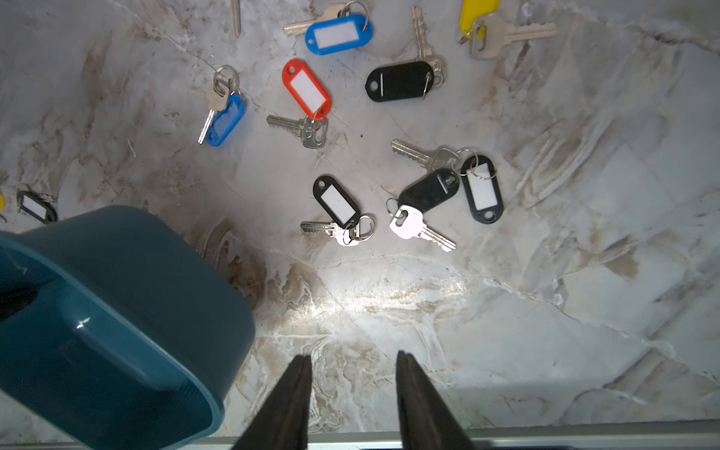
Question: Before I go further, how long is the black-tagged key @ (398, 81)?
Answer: 4.8 cm.

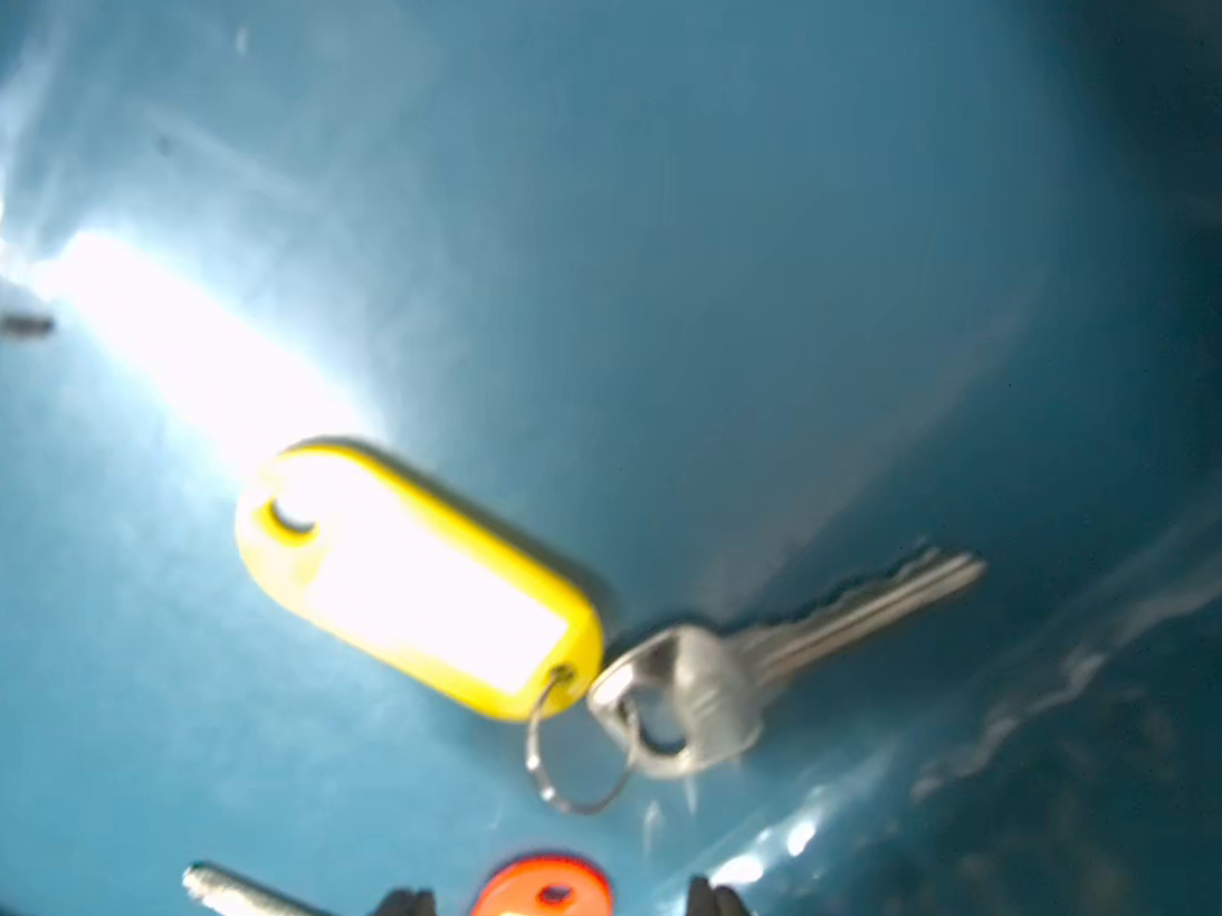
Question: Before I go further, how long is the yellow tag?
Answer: 4.9 cm.

